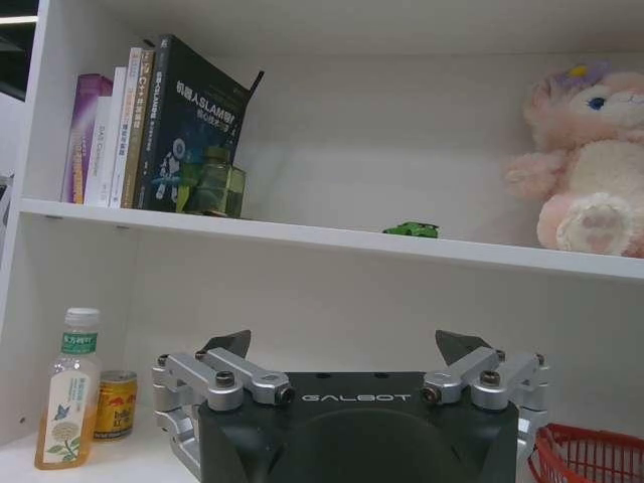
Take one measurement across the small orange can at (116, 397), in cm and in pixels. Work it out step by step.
Real span ≈ 9.7 cm
Edges: (112, 438), (120, 371)
Apparent span = √((120 − 112)² + (438 − 371)²) = 67 px
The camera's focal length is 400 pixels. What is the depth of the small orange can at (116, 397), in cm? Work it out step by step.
Distance = focal length × real span / apparent span = 400 × 9.7 / 67 = 57.9 cm
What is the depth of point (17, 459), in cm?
52.7
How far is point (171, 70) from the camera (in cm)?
56.4
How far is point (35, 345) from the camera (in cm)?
58.2
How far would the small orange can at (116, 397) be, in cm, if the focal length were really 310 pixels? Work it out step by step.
Distance = focal length × real span / apparent span = 310 × 9.7 / 67 = 44.9 cm
